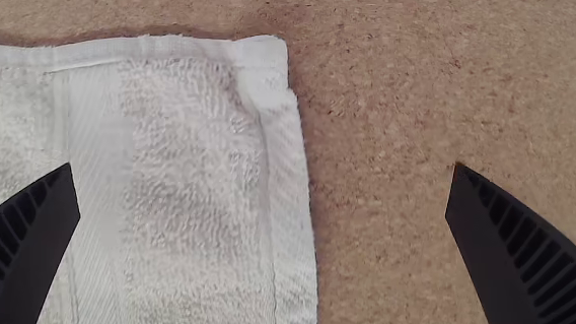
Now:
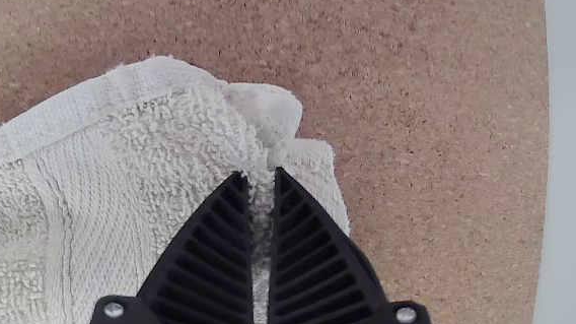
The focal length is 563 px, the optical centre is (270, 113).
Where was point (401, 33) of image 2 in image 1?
[500, 116]
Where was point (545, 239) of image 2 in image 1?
out of view
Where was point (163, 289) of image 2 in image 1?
on the gripper
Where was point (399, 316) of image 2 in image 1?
out of view
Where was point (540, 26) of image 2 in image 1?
out of view
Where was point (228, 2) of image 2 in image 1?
[338, 112]
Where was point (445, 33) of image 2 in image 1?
[541, 107]
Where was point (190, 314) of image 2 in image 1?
on the gripper
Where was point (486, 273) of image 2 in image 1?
out of view
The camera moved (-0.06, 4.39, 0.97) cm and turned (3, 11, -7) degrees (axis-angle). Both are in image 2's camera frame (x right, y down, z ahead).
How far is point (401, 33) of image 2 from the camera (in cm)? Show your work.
Match in image 1: (500, 116)
Lens distortion: too large to triangulate
Estimated depth ≈ 17.6 cm
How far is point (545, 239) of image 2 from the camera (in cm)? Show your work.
Match in image 1: out of view, so can't triangulate
Estimated depth ≈ 17.4 cm
